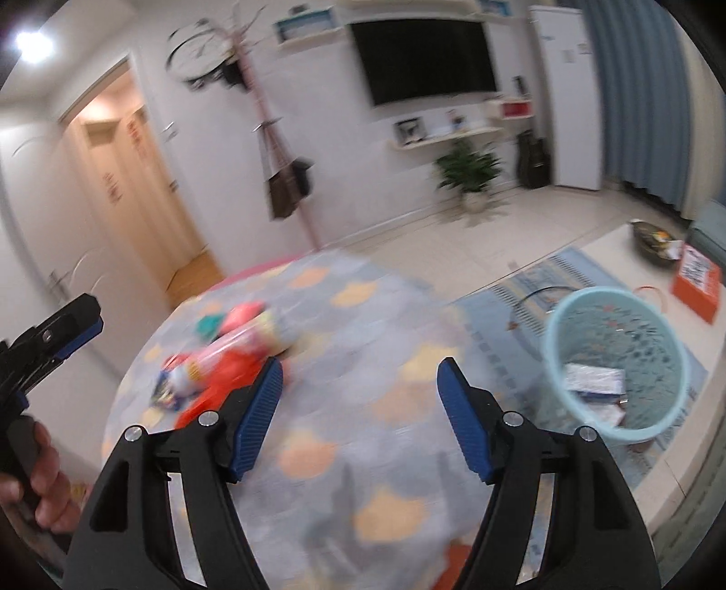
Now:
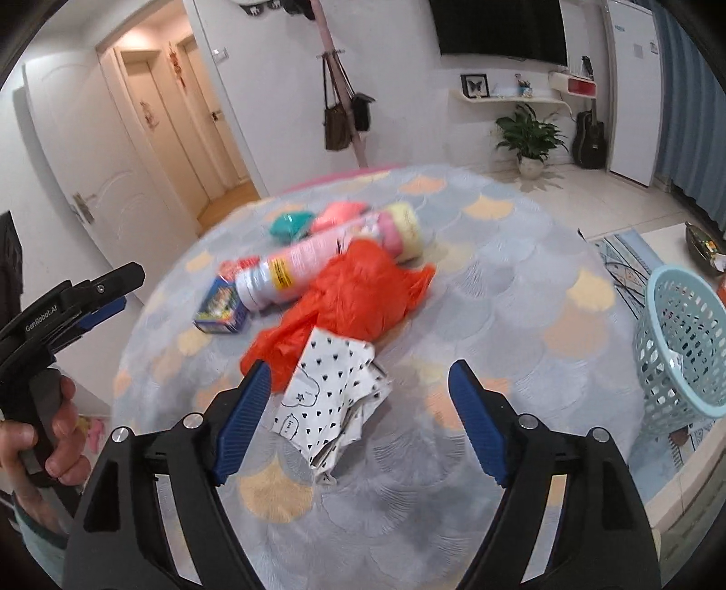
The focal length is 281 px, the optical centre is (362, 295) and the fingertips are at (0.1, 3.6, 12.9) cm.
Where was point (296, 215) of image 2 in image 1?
[213, 317]
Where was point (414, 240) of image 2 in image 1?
[278, 339]
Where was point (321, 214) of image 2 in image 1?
[228, 316]
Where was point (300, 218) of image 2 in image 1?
[215, 320]
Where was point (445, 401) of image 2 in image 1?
[292, 459]
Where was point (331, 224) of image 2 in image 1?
[234, 326]
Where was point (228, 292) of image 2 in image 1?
[170, 381]
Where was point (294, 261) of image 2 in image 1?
[200, 363]
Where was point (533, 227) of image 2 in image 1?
[388, 308]
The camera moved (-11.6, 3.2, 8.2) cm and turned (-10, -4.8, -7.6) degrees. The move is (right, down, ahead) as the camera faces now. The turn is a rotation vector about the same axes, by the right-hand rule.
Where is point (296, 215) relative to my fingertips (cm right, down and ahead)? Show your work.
Match in image 1: (213, 317)
Lens distortion: too large to triangulate
Estimated depth ~ 31.5 cm
Right of the camera ~ -7.8 cm
Down from the camera ~ -9.3 cm
Offset = (right, down, depth) - fingertips = (-7.8, -9.3, 31.5) - (0.1, 3.6, 12.9) = (-7.9, -12.9, 18.6) cm
Between the fingers? no
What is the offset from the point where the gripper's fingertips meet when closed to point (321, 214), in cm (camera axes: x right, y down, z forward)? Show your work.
Match in image 1: (228, 316)
Lens distortion: too large to triangulate
Estimated depth ~ 30.7 cm
Right of the camera ~ -4.7 cm
Down from the camera ~ -9.1 cm
Offset = (right, down, depth) - fingertips = (-4.7, -9.1, 30.7) - (0.1, 3.6, 12.9) = (-4.8, -12.7, 17.8) cm
Between the fingers? no
